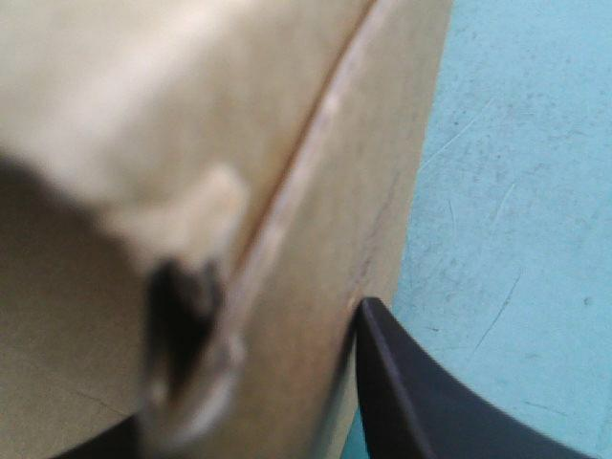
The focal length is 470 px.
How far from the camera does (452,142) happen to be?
0.276 metres

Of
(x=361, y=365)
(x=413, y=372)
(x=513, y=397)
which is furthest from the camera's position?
(x=513, y=397)

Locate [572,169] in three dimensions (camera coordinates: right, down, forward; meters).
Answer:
(0.147, -0.021, 0.263)

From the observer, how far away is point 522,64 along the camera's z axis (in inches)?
11.71

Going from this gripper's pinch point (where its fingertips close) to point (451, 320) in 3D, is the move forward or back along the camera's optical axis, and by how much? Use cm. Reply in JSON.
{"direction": "forward", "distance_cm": 10.8}

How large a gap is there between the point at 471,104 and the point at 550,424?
6.91 inches

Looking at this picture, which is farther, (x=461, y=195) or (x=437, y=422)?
(x=461, y=195)

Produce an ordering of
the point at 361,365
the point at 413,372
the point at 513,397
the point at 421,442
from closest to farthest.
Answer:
the point at 421,442 < the point at 413,372 < the point at 361,365 < the point at 513,397

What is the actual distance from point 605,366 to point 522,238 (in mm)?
68

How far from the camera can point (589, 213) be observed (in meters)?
0.251

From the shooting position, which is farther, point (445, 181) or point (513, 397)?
point (445, 181)

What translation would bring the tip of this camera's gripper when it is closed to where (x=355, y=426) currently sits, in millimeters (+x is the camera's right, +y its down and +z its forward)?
(21, 64, 86)

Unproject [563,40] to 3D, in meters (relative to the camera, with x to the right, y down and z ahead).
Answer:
(0.165, -0.106, 0.304)

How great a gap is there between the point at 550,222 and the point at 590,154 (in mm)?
51

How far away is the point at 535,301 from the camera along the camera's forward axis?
23.2 cm

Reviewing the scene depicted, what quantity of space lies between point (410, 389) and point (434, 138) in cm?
22.0

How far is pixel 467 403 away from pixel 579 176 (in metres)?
0.230

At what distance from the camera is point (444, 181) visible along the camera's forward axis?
0.869 feet

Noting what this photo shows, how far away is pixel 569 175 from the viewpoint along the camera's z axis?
0.261 metres

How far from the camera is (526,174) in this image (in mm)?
263

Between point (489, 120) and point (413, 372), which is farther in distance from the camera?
point (489, 120)

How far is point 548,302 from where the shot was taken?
0.231 meters

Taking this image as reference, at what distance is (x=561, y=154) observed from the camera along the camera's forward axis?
268mm

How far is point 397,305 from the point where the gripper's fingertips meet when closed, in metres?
0.123

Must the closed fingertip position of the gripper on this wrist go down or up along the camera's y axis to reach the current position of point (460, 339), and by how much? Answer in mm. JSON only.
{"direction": "down", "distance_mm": 31}

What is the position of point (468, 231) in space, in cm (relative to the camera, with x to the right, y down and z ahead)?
(8.6, 1.3, 25.1)

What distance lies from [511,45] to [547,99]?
0.046m
